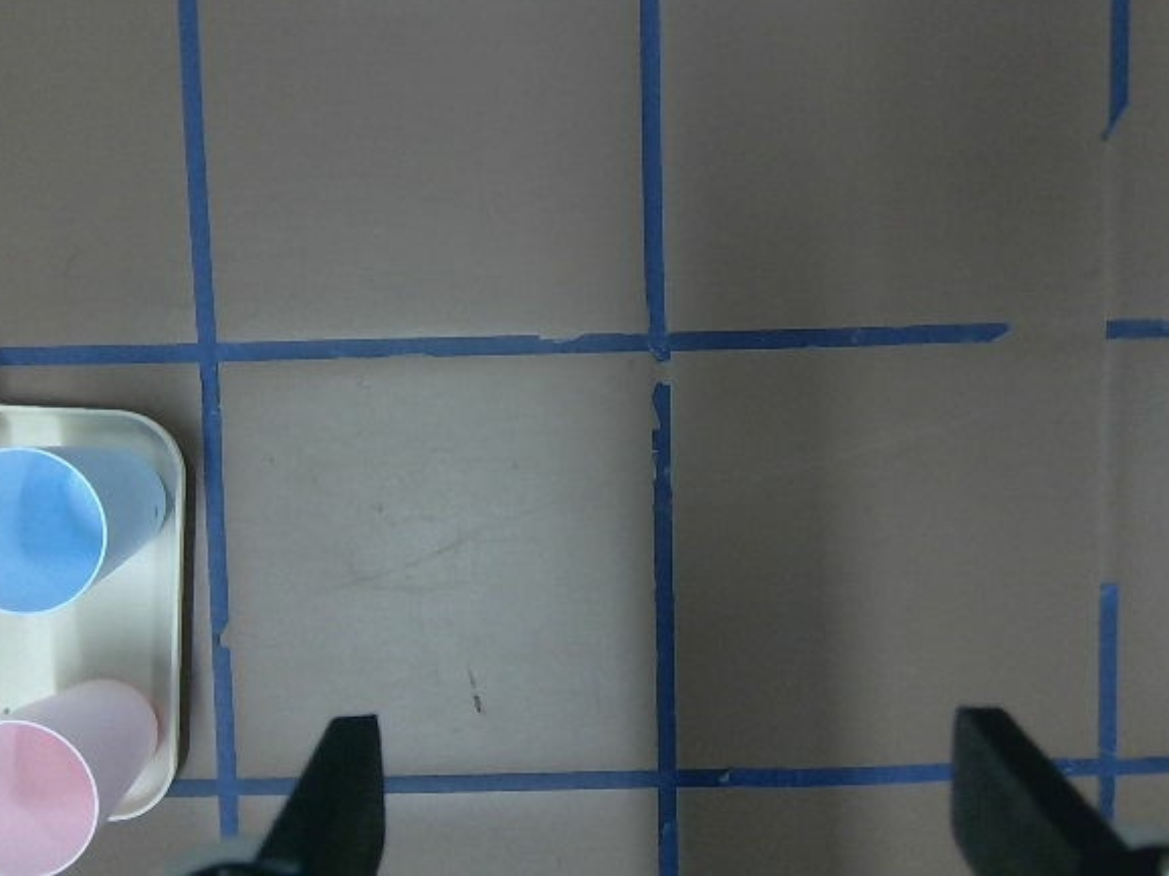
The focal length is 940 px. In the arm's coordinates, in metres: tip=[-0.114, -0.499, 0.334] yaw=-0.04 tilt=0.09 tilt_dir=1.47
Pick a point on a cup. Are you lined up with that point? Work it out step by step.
Cup: at (39, 523)
Going straight down, the gripper lands at: (615, 488)
Error right in the image ≈ -0.293 m
Error up in the image ≈ -0.009 m
Image right, in the arm's axes = (cos(yaw), sin(yaw)) = (cos(-0.04), sin(-0.04)) = (0.999, -0.040)
Image up, in the arm's axes = (-sin(yaw), cos(yaw)) = (0.040, 0.999)
Move = error right × image right + error up × image up = -0.293 × (0.999, -0.040) + (-0.009) × (0.040, 0.999) = (-0.293, 0.003) m
Target = tip + move = (-0.114, -0.499) + (-0.293, 0.003) = (-0.407, -0.496) m
Distance to move = √((-0.293)² + 0.003²) = 0.293 m
Lined up (within 0.02 m)? 0.293 ≥ 0.02, so no
